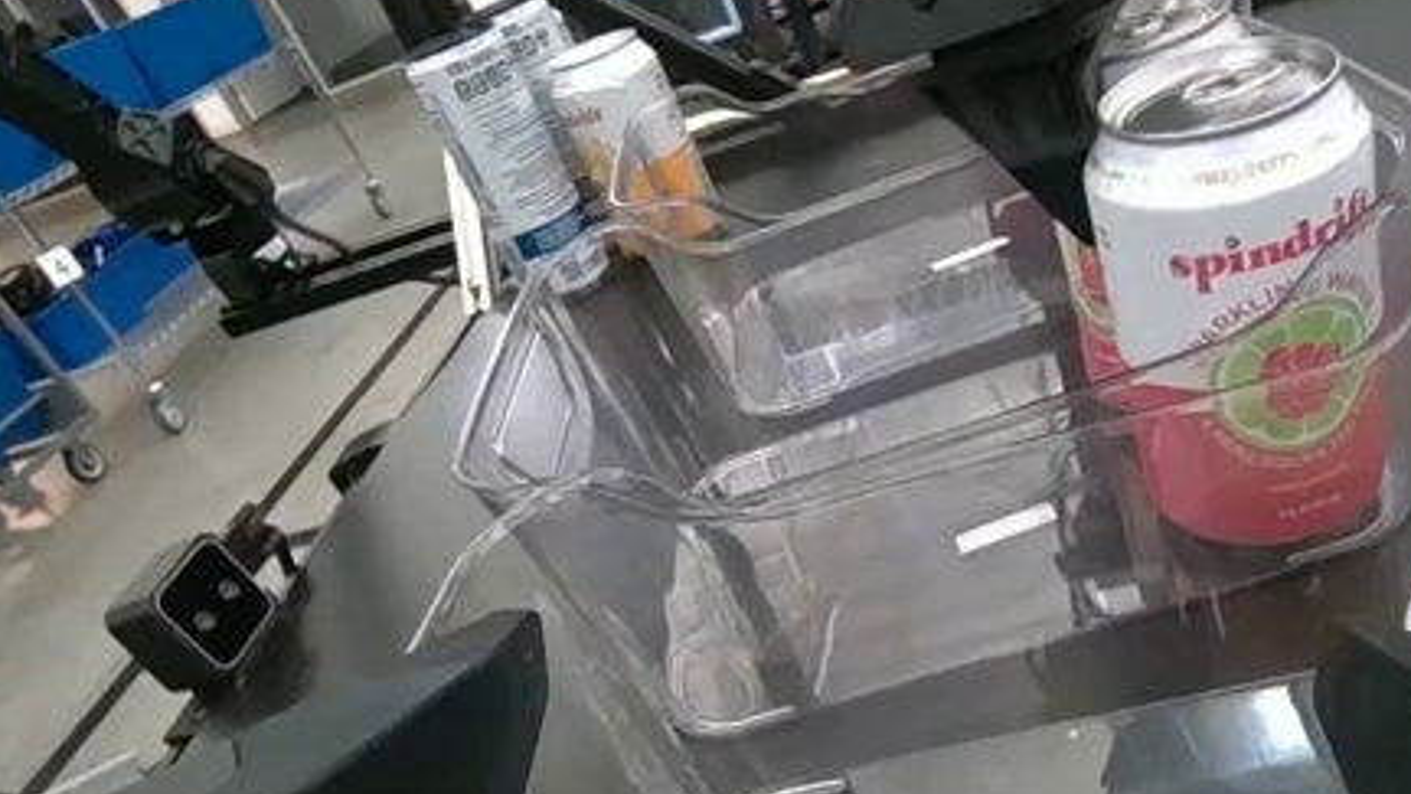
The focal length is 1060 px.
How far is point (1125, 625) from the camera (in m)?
0.296
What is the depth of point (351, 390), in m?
2.652
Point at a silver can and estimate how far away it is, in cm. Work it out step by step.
Location: (465, 80)
Edges: (470, 190), (554, 146)
Apparent span = sqrt((554 - 470)**2 + (190 - 146)**2) = 95 px
Real span ~ 5.3 cm
Depth = focal length * real span / apparent span = 1060 * 5.3 / 95 = 59.1 cm
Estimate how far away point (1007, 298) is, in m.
0.462
